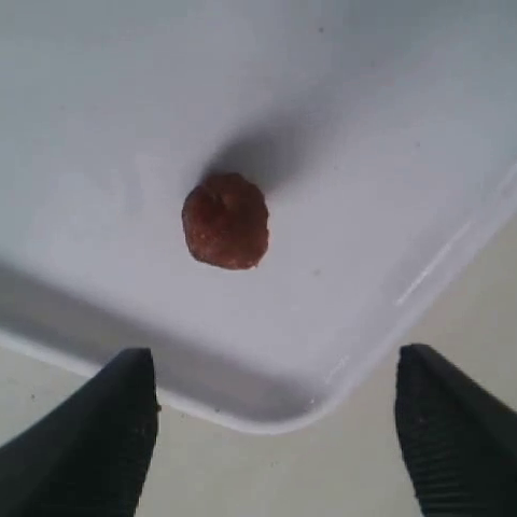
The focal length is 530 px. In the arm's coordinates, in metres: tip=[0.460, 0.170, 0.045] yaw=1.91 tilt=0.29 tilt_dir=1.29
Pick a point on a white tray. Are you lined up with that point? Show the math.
White tray: at (394, 124)
Spot straight below the gripper: (231, 251)
Offset right in the image ≈ 0.051 m
Offset up in the image ≈ 0.039 m
Image right, in the arm's axes = (cos(yaw), sin(yaw)) = (cos(1.91), sin(1.91)) = (-0.333, 0.943)
Image up, in the arm's axes = (-sin(yaw), cos(yaw)) = (-0.943, -0.333)
Move = offset right × image right + offset up × image up = 0.051 × (-0.333, 0.943) + 0.039 × (-0.943, -0.333) = (-0.054, 0.035) m
Goal = tip + move = (0.460, 0.170) + (-0.054, 0.035) = (0.406, 0.205) m
Length of the move = √((-0.054)² + 0.035²) = 0.064 m
Lined up (within 0.02 m)? 0.064 ≥ 0.02, so no
